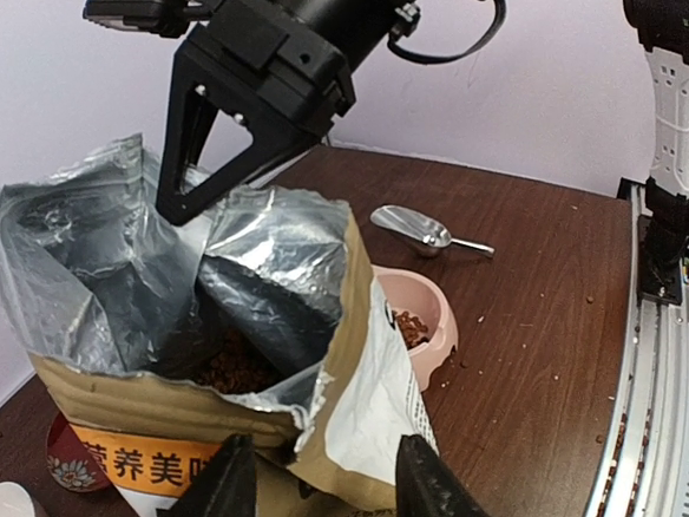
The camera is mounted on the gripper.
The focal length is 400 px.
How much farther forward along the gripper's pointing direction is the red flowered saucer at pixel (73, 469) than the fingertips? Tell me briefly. Close to 15.2 cm.
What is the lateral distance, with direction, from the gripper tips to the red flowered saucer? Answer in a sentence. It comes to 29.8 cm left.
